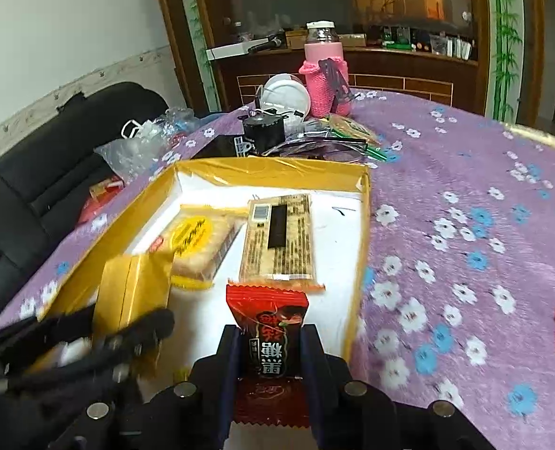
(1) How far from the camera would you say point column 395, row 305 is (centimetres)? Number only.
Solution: 19.3
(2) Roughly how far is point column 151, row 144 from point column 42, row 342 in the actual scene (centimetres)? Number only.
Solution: 105.1
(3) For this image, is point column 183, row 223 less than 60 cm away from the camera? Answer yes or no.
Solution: yes
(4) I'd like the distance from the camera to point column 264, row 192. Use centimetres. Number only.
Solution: 32.2
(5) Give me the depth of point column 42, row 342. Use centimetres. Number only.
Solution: 12.3
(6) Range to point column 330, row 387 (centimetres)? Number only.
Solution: 7.6
